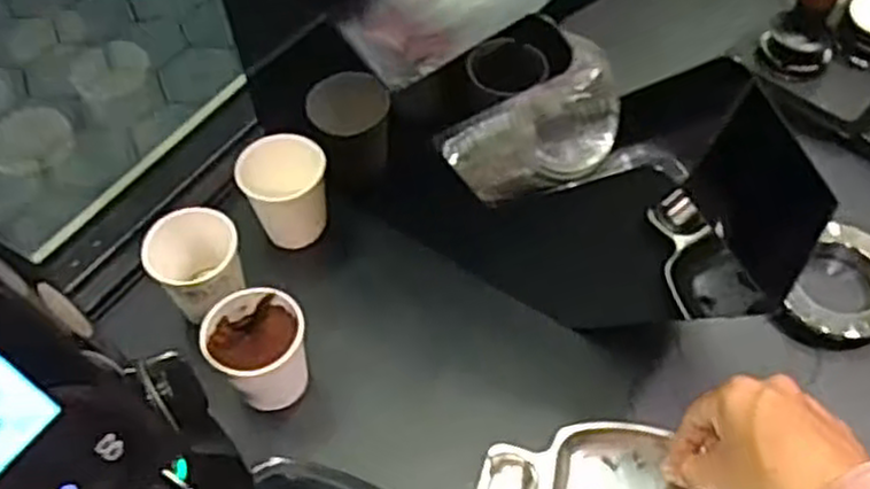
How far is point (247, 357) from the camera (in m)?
0.58
